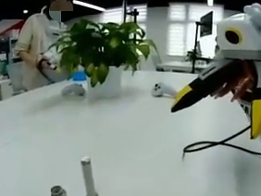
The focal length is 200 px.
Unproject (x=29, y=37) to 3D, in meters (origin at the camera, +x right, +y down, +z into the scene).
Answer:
(-0.729, -0.471, 1.247)

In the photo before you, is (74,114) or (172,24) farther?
(172,24)

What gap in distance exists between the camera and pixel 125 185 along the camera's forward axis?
0.245m

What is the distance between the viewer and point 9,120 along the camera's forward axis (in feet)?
1.897

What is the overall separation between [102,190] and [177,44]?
17.395ft

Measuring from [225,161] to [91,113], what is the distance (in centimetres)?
41.0

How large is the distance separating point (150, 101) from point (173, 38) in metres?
4.888

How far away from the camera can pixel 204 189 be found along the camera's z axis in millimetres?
224

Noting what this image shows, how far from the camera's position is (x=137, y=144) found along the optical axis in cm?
36.8

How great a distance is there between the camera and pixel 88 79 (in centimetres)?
73.3

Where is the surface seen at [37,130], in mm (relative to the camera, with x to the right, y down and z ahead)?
(-246, 73, 468)

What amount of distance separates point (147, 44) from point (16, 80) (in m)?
1.875

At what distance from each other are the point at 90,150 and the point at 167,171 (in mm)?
154

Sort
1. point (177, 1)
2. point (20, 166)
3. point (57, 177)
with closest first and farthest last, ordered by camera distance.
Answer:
point (57, 177) < point (20, 166) < point (177, 1)

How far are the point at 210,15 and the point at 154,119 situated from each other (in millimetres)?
2442

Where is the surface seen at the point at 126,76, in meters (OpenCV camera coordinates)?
(-0.034, -0.167, 1.490)

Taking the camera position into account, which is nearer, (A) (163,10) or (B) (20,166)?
(B) (20,166)

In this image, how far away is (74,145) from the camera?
372 millimetres

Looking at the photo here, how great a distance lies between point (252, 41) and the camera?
0.220 metres

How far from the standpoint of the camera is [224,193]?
0.691ft

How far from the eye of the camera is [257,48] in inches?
8.60

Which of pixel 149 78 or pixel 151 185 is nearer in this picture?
pixel 151 185

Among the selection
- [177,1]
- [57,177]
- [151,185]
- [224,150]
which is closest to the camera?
[151,185]
